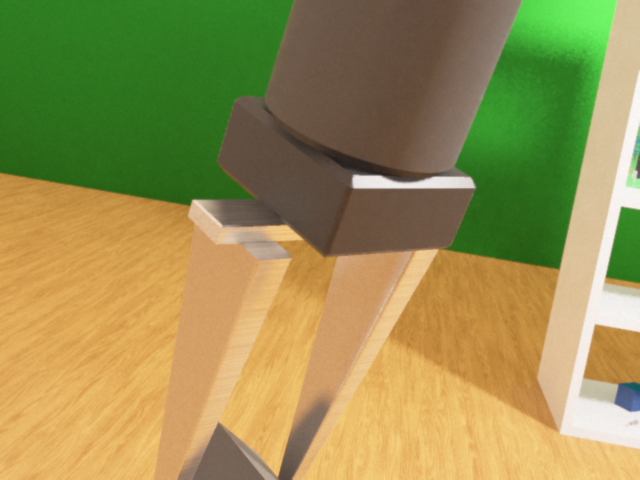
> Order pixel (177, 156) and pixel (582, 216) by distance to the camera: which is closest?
Pixel (582, 216).
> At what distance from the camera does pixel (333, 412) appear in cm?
32cm.
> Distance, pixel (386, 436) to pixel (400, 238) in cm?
116cm.
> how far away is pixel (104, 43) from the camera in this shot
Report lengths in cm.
309cm.
